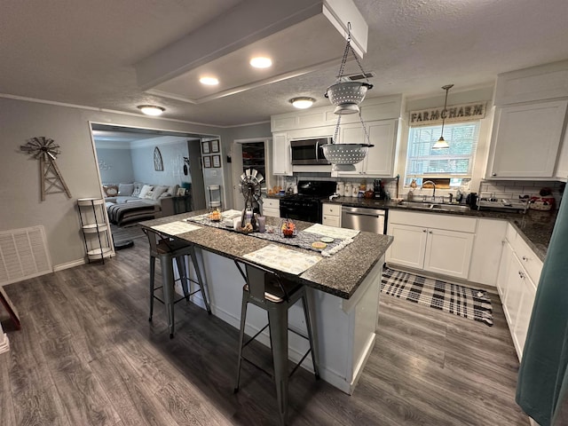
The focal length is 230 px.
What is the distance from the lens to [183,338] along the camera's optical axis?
2.08 meters

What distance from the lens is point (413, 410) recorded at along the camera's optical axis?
146 cm

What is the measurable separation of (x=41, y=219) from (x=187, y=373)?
330 centimetres

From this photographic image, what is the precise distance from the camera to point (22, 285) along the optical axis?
10.1ft

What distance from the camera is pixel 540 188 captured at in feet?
8.89

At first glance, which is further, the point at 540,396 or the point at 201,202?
the point at 201,202

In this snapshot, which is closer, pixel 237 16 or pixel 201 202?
pixel 237 16

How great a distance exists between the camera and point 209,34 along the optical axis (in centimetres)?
160

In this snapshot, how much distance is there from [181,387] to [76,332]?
1337mm

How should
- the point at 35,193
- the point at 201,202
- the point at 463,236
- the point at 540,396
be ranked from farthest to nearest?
1. the point at 201,202
2. the point at 35,193
3. the point at 463,236
4. the point at 540,396

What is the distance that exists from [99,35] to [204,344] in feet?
8.13

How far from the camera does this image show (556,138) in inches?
90.6

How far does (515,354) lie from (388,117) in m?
2.82

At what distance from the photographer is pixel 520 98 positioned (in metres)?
2.39

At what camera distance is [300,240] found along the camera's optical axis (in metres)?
1.86

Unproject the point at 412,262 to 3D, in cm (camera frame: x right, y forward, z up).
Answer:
(168, 306, -65)

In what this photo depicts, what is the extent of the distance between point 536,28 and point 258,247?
2466 mm

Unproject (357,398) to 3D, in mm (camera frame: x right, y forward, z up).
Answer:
(480, 1532, -1219)

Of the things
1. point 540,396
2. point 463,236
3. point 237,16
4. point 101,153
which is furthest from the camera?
point 101,153

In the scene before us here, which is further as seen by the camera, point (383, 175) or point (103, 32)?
point (383, 175)

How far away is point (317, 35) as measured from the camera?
137 centimetres

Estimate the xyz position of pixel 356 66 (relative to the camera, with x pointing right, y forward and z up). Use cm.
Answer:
(66, 214, 134)

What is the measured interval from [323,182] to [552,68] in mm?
2863
